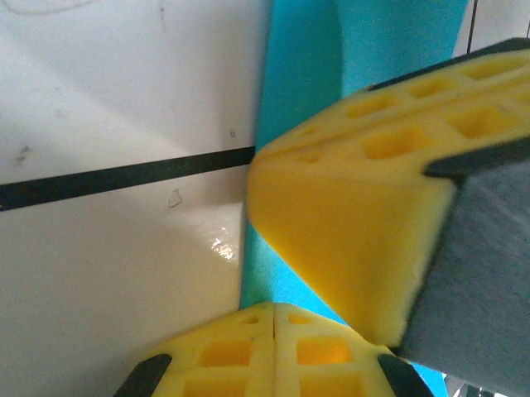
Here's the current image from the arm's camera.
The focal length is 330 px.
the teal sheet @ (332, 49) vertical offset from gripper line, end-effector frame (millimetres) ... up: 70
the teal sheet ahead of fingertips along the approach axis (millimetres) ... 26
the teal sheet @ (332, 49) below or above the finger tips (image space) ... above
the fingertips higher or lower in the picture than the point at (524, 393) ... higher
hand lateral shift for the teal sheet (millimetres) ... right: 17
